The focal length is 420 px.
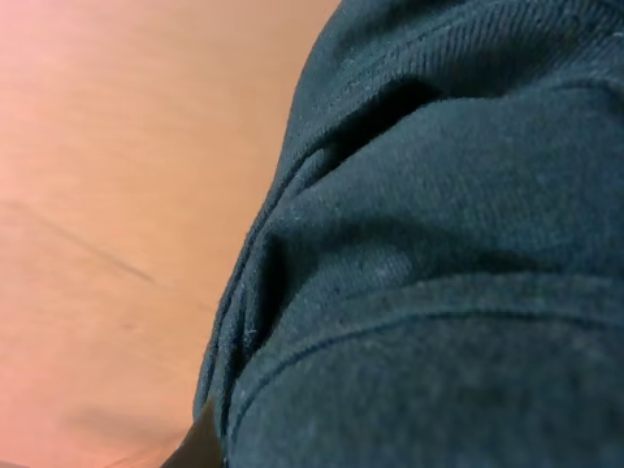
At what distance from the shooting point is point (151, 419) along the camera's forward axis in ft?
2.175

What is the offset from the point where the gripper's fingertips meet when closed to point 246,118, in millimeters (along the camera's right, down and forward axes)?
(-41, -120, 215)

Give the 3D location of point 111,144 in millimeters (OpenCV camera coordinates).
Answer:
(-158, -70, 318)

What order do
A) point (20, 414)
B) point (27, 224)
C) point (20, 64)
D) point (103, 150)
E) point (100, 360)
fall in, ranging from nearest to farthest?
point (20, 64)
point (103, 150)
point (27, 224)
point (100, 360)
point (20, 414)

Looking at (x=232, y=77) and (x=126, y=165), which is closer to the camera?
(x=232, y=77)

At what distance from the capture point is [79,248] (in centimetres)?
39.3

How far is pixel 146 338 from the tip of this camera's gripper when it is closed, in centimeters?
45.9

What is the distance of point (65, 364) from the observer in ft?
1.790

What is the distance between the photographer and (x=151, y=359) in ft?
1.750

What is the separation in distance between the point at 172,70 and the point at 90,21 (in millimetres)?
58

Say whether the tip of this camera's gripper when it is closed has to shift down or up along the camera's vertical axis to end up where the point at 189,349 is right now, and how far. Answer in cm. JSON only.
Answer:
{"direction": "down", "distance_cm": 10.9}

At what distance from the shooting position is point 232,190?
35.3 centimetres

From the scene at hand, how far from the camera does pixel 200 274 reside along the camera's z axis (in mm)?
423

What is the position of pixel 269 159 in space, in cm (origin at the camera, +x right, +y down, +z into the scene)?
(-3.4, -5.9, 33.4)

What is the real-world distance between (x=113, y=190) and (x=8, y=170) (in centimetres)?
8.6

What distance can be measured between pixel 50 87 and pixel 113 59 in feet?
0.181

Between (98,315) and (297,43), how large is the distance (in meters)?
0.376

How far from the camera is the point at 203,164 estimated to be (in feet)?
1.098

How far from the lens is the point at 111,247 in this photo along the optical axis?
15.48 inches

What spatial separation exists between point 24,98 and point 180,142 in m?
0.115

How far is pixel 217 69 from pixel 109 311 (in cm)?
31.6

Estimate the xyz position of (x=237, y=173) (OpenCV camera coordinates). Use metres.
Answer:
(-0.062, -0.050, 0.342)

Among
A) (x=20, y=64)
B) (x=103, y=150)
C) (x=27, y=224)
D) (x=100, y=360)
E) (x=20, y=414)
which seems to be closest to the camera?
(x=20, y=64)

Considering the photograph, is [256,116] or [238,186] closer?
[256,116]

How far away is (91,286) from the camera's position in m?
0.433

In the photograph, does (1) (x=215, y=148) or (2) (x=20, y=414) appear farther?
(2) (x=20, y=414)
